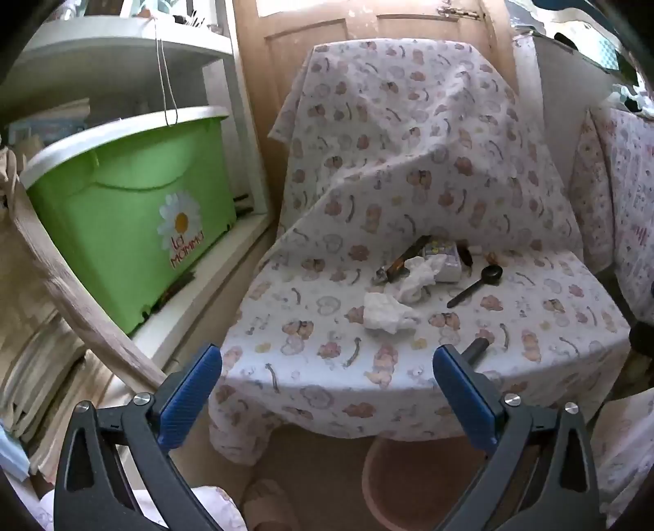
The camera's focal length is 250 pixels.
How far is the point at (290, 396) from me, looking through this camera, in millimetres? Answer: 227 millimetres
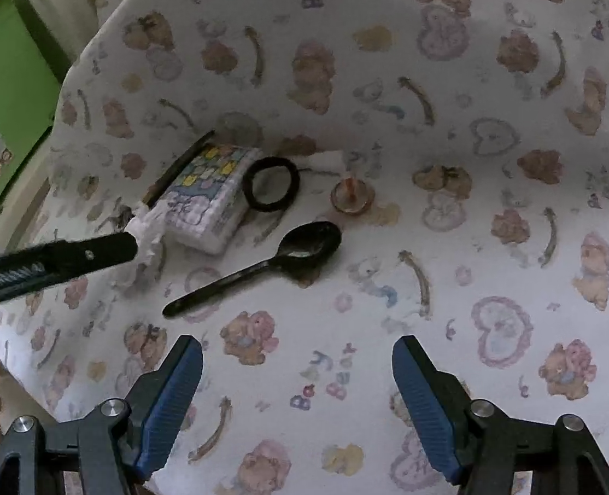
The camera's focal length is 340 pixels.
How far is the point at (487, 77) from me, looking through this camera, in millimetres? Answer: 136 millimetres
